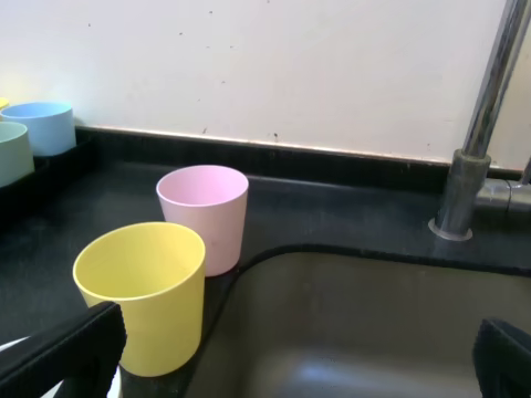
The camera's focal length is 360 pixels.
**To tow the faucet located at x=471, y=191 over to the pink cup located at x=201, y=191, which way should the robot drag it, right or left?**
left

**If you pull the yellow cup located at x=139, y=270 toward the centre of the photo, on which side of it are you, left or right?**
right

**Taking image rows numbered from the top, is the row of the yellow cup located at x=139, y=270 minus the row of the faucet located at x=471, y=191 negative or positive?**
positive

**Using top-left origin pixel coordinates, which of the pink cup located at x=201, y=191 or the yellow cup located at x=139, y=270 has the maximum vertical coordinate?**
the yellow cup

